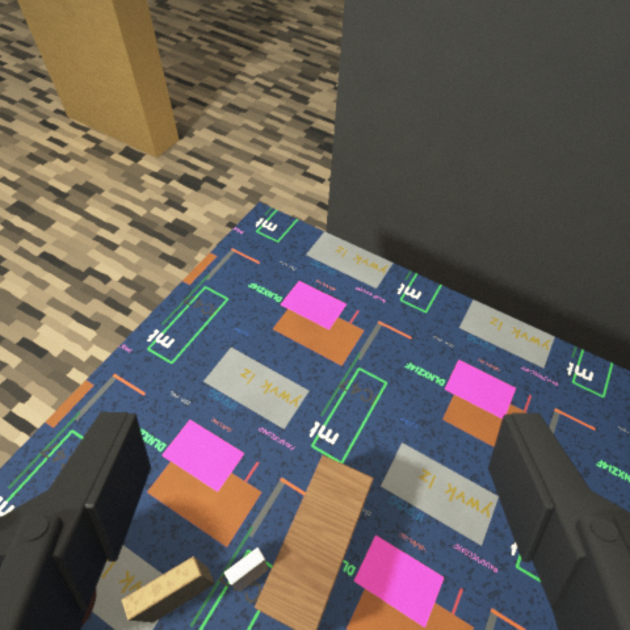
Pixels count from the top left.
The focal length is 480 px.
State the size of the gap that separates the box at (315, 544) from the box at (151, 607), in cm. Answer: approx. 3.4cm
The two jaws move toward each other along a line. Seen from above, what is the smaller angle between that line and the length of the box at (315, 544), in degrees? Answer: approx. 66°
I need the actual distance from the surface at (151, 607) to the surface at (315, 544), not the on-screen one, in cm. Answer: approx. 10.1cm
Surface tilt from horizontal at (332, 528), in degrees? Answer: approx. 0°
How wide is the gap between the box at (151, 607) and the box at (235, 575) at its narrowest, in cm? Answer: approx. 1.3cm
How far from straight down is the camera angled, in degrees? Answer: approx. 34°
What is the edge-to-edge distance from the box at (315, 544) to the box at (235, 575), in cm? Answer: approx. 0.5cm
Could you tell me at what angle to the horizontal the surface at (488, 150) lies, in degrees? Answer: approx. 90°
